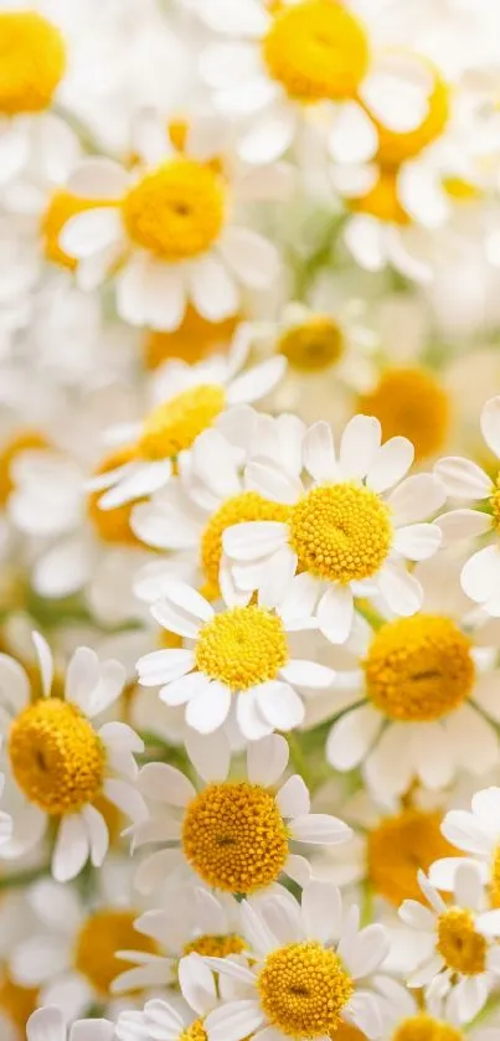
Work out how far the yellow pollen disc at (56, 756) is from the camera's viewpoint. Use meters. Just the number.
0.176
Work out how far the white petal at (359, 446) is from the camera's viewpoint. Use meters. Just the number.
0.171
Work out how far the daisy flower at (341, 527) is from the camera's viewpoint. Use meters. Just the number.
0.171
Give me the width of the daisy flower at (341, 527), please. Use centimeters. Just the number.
1.6
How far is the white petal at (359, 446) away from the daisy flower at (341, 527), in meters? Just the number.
0.007
